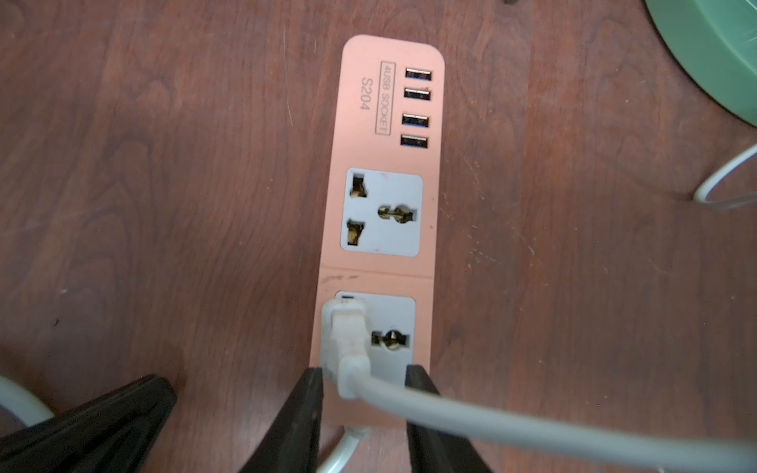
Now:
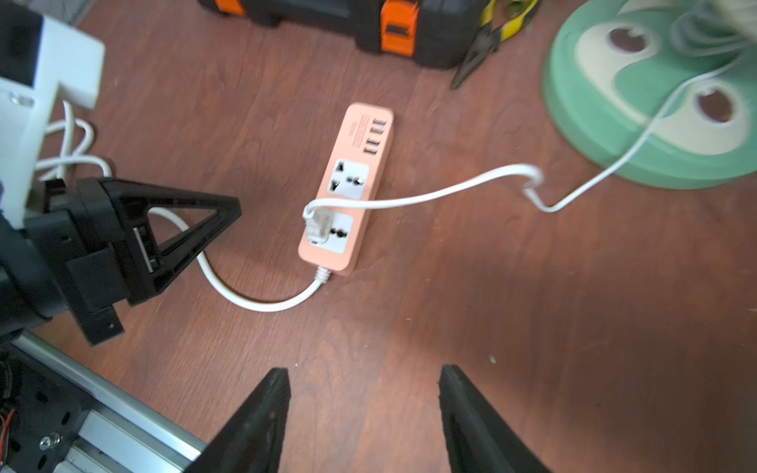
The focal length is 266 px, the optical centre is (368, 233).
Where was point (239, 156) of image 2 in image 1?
[103, 180]
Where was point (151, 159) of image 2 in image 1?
out of view
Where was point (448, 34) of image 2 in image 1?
out of view
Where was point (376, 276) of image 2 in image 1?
[453, 377]
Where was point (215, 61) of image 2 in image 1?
out of view
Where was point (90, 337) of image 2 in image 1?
moved
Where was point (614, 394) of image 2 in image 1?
out of view
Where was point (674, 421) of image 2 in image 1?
out of view
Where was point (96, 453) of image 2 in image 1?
out of view
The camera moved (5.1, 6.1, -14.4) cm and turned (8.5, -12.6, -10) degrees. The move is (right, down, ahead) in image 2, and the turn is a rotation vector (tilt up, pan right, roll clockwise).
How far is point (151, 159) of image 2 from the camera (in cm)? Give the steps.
Same point in image 1: out of view, so can't triangulate
Estimated depth ≈ 32.6 cm
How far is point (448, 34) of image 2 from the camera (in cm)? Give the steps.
Same point in image 1: out of view, so can't triangulate
Estimated depth ≈ 26.7 cm
